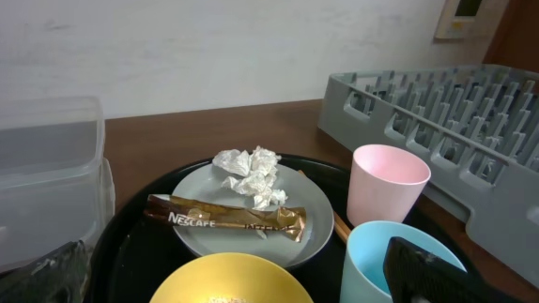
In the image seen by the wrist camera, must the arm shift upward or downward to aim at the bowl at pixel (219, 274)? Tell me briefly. Looks like down.
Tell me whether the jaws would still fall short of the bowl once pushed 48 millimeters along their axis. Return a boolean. True
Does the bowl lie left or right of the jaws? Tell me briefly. My answer: left.
